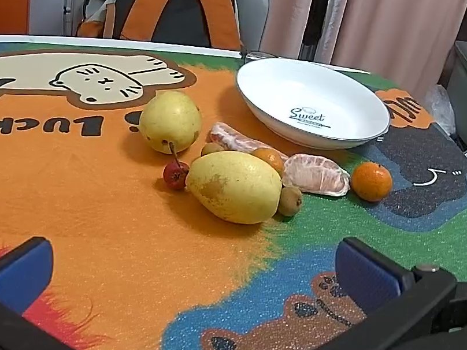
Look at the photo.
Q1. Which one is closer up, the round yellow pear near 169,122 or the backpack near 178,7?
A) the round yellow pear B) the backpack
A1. A

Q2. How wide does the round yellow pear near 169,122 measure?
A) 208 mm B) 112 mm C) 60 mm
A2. C

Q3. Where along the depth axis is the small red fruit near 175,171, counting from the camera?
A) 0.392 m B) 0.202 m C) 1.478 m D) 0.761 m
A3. A

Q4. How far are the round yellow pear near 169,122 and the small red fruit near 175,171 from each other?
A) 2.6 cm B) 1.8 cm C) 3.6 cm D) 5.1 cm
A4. D

